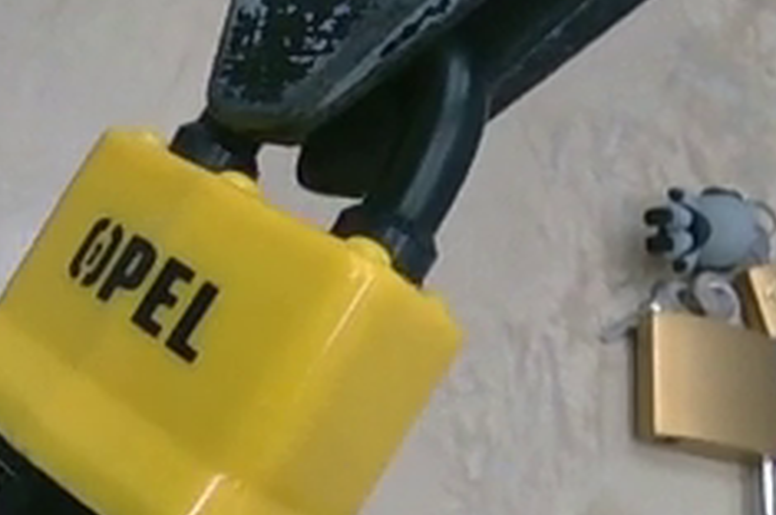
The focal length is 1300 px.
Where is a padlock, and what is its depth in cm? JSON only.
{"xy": [186, 391], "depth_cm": 12.3}
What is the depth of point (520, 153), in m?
0.461
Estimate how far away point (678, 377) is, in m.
0.438
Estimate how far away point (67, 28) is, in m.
0.415
